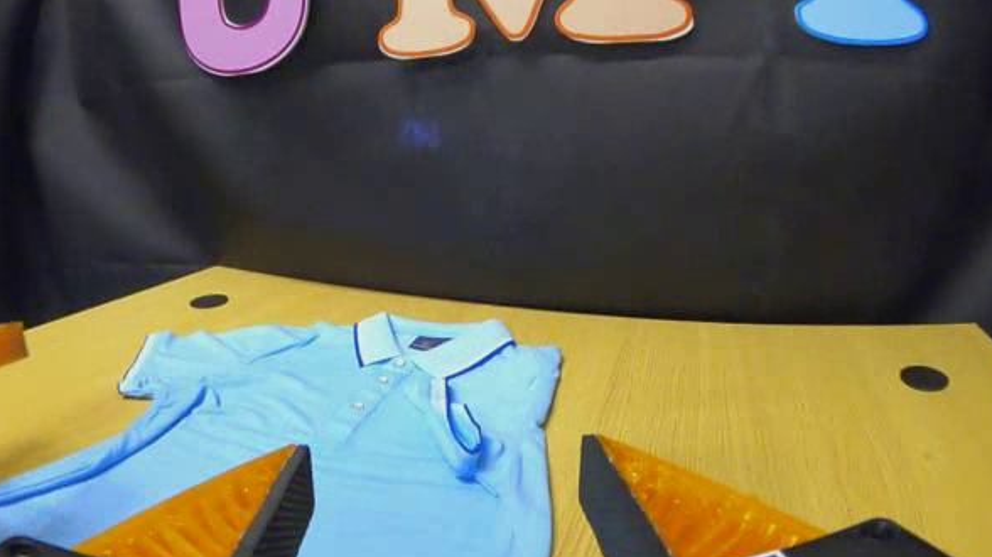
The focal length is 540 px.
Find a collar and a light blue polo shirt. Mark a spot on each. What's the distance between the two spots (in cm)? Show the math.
Collar: at (483, 338), depth ≈ 54.6 cm
Light blue polo shirt: at (409, 397), depth ≈ 44.6 cm
Gap across the image ≈ 7.9 cm
Depth gap = 54.6 - 44.6 = 10.0 cm
Straight-line distance = sqrt(gap across the image^2 + depth gap^2) = sqrt(7.9^2 + 10.0^2) = 12.7 cm
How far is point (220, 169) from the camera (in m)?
0.78
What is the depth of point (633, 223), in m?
0.58
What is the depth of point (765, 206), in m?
0.52
